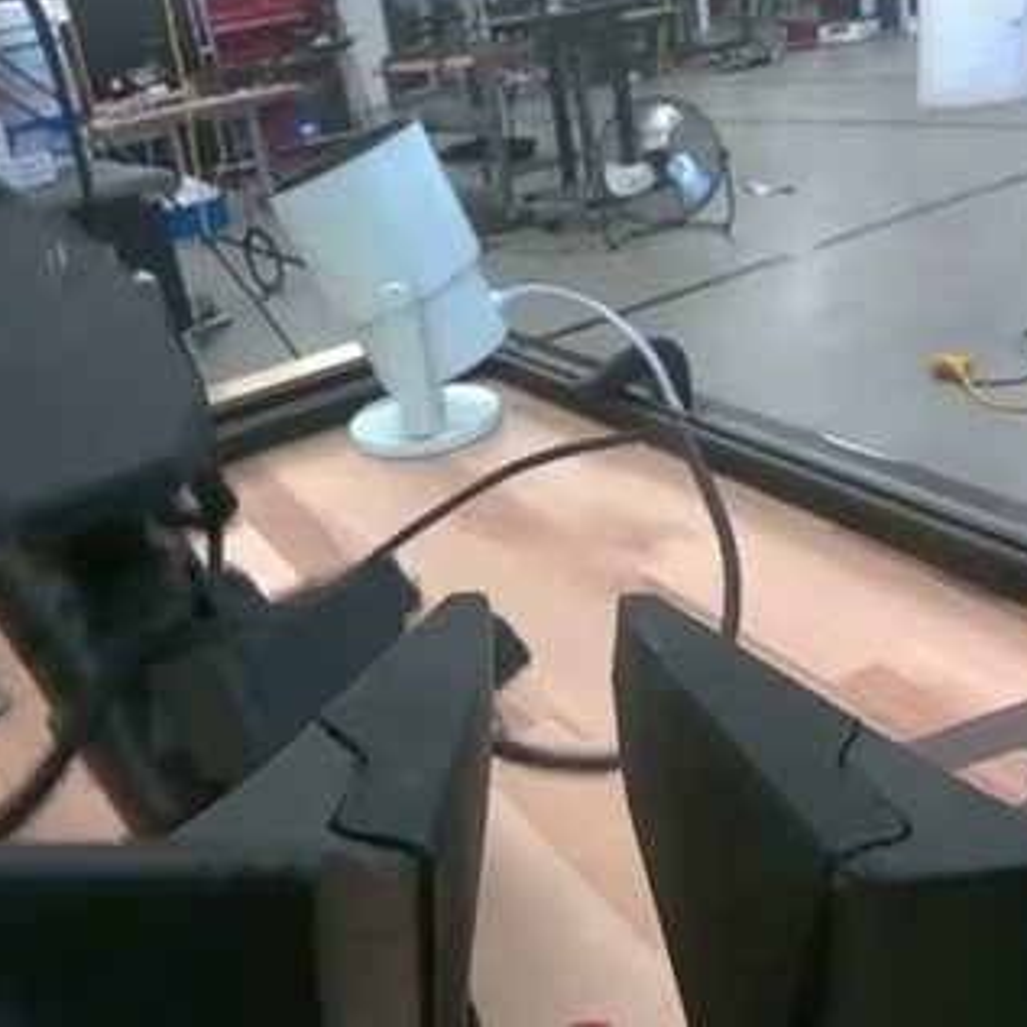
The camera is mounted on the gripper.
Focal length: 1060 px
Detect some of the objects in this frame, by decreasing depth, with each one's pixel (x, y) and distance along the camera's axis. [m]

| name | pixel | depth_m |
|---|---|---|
| silver floor fan | [659, 166] | 4.640 |
| white desk lamp | [380, 228] | 0.626 |

